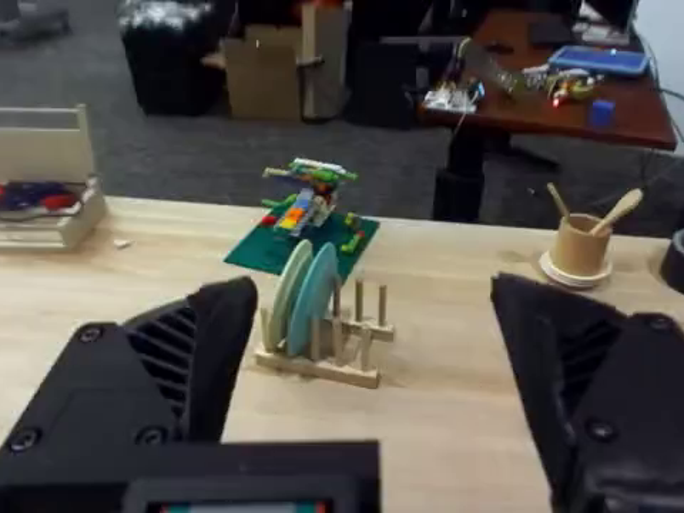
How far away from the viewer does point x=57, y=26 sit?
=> It's roughly 530 centimetres from the lens.
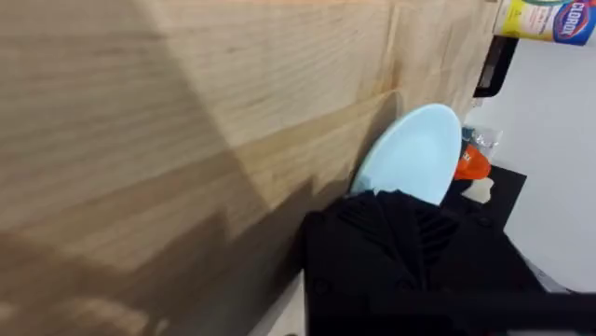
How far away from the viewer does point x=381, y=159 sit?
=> It's roughly 20 centimetres from the lens.
